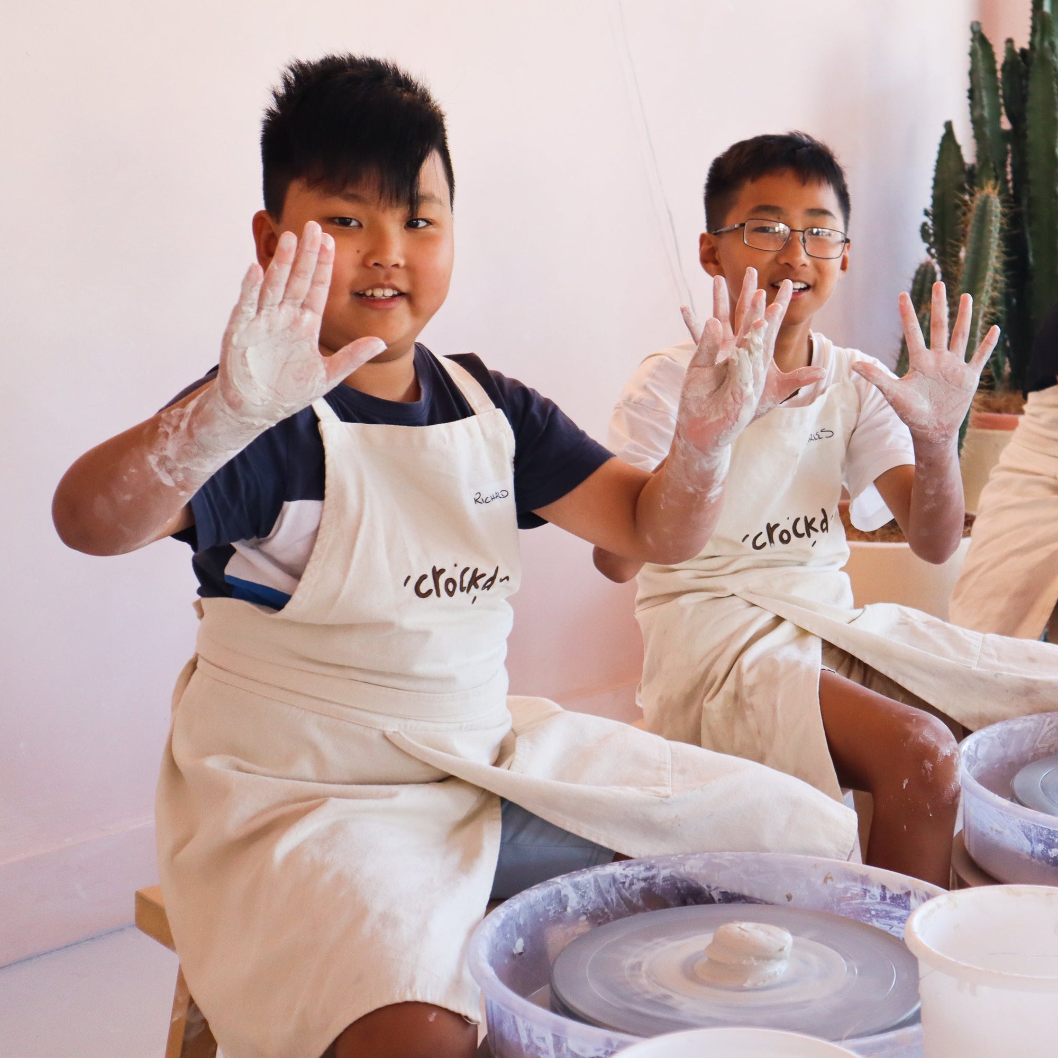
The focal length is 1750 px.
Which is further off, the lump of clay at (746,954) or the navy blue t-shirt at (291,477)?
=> the navy blue t-shirt
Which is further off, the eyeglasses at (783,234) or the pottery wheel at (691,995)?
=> the eyeglasses
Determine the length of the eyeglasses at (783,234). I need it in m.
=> around 0.150 m
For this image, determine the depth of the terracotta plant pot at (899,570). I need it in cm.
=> around 246.0 cm
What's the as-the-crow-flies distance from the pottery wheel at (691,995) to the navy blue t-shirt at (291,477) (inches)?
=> around 21.6 in
